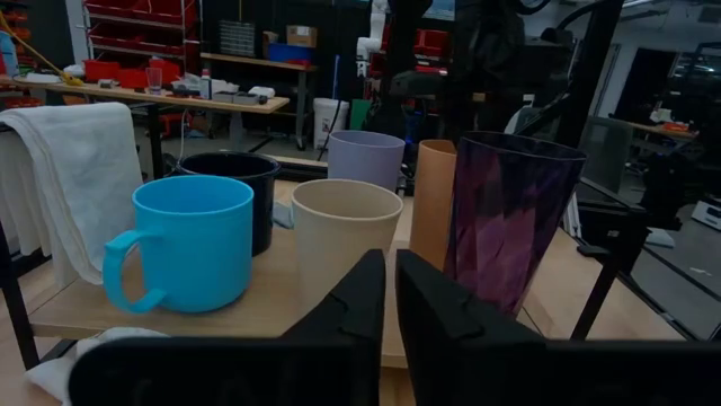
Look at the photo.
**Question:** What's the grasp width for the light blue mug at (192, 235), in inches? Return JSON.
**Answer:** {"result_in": 3.9}

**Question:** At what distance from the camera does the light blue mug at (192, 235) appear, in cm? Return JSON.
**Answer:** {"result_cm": 25.4}

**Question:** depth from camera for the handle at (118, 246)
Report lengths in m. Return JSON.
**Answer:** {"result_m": 0.228}

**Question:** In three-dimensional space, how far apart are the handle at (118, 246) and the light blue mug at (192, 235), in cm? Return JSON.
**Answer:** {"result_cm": 4.4}

